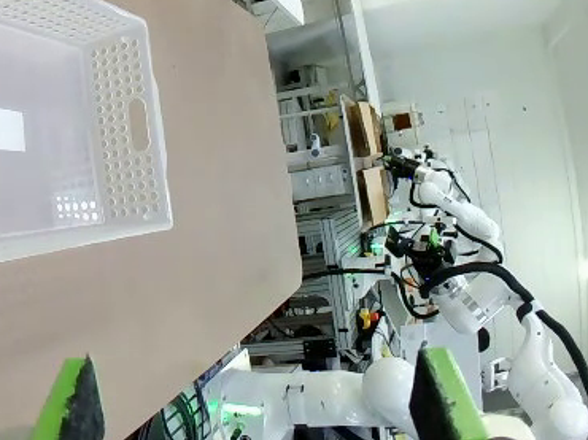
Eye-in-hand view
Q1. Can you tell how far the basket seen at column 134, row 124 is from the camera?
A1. 55.4 centimeters

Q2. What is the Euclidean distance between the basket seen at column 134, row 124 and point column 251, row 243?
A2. 42.1 centimeters

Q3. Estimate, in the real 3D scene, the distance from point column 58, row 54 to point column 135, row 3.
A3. 19.4 centimeters

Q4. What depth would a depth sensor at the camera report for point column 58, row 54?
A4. 50.5 centimeters

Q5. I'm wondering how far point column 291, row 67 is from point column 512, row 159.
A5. 214.4 centimeters

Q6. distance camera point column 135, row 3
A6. 66.1 centimeters

